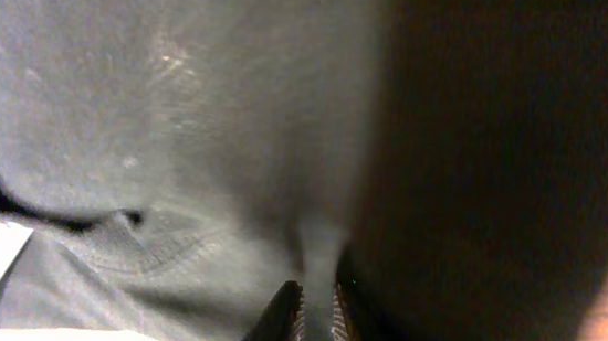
Should the hand be moved left or right to match up with the small white label? left
Compute the distance along the gripper's forward axis from the finger tips to the small white label. 1.9 inches
